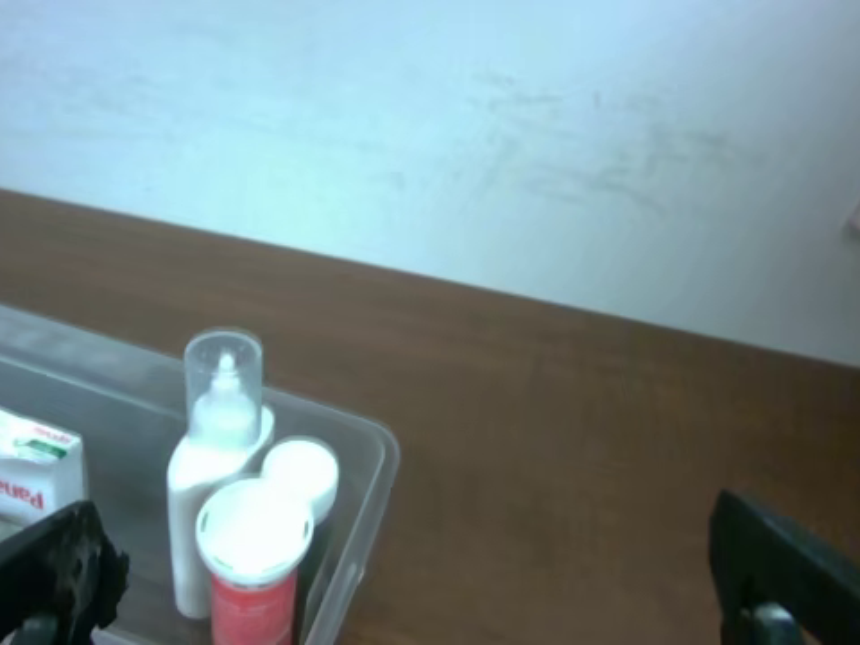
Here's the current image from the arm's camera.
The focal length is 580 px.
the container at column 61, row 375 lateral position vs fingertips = left: 16.7 centimeters
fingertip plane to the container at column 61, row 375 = 18.4 centimeters
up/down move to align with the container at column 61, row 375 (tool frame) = down: 7.7 centimeters
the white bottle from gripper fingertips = 15.6 centimeters
